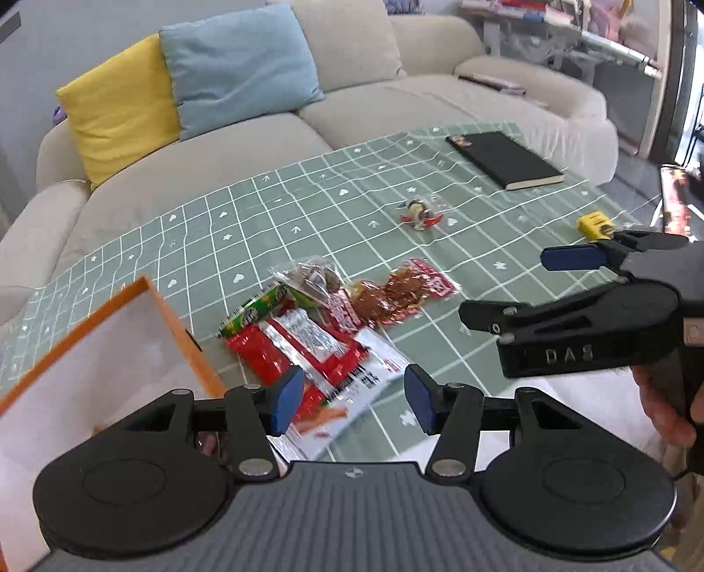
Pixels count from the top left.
The actual distance between the point at x=458, y=31 and the point at x=520, y=223 is close to 50 inches.
The point at x=570, y=332 is at a depth of 4 inches.
Checking the point at x=458, y=31 against the point at x=142, y=126, the farther from the camera turns out to be the point at x=458, y=31.
